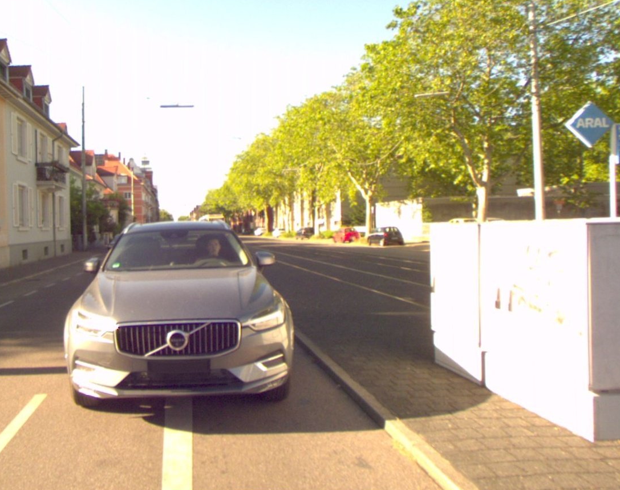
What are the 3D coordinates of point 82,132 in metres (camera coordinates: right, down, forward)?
(-16.63, -8.25, 35.18)

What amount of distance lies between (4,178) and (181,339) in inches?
769

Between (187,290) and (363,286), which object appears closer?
(187,290)

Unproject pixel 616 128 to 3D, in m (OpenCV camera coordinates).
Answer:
(13.25, -5.32, 28.07)

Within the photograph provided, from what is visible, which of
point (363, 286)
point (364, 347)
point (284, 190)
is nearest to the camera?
point (364, 347)

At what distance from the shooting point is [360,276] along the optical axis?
53.5ft

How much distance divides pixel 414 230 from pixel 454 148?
444 inches

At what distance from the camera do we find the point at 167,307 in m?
4.12

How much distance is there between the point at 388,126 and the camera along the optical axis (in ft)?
107

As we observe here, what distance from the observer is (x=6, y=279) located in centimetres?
1569

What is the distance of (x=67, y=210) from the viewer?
3028 cm

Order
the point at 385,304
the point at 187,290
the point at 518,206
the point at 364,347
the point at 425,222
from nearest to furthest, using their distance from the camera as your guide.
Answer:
the point at 187,290, the point at 364,347, the point at 385,304, the point at 425,222, the point at 518,206

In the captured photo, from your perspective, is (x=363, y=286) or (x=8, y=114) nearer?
(x=363, y=286)

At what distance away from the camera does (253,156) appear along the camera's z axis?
7695cm

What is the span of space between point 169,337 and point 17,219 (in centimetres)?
2062

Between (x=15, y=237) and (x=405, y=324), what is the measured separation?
18.3 meters

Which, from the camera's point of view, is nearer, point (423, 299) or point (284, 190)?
point (423, 299)

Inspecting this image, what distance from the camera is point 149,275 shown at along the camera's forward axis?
6.07m

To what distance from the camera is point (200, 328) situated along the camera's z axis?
378 centimetres

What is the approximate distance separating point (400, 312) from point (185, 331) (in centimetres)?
658

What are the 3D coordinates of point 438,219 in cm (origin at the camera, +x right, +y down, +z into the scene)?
(995, -216, 4791)

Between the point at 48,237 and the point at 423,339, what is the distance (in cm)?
2431

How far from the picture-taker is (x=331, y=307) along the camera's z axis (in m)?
10.3
